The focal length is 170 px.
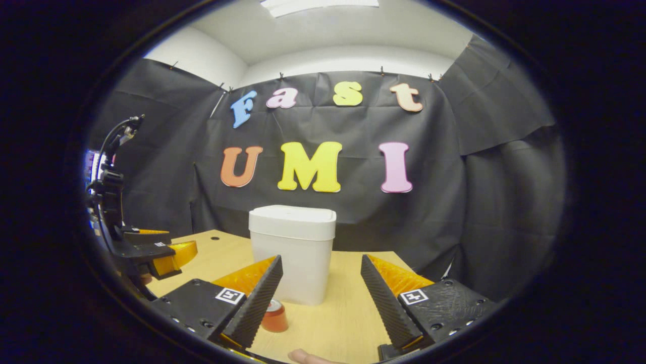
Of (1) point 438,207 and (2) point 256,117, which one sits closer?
(1) point 438,207

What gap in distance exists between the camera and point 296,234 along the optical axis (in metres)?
0.32

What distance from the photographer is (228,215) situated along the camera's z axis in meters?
0.89

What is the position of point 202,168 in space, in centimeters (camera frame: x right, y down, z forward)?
(-92.5, -15.8, 94.0)

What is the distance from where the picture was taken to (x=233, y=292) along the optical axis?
64mm

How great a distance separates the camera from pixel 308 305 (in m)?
0.32

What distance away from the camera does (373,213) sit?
30.79 inches

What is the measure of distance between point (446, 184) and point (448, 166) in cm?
12.0

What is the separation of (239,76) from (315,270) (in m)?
2.05

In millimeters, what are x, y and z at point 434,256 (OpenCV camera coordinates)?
(623, 447, 675)

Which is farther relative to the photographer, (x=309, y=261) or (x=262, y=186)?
(x=262, y=186)

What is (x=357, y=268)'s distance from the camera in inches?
23.33

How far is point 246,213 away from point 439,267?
123.3 centimetres

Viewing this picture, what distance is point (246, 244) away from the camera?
0.76 meters

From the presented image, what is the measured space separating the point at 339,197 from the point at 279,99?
0.89 metres

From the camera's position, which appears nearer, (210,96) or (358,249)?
(358,249)

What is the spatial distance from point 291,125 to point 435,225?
107.2 centimetres

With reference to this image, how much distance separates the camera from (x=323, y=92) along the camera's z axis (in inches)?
36.06

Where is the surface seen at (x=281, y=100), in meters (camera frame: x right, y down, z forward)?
(-0.312, -0.694, 0.960)

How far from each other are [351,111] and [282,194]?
0.69 metres

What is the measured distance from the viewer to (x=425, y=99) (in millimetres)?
731

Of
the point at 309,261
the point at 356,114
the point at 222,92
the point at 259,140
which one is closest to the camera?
the point at 309,261

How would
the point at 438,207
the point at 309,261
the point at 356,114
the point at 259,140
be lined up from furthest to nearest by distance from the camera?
the point at 259,140 > the point at 356,114 > the point at 438,207 > the point at 309,261
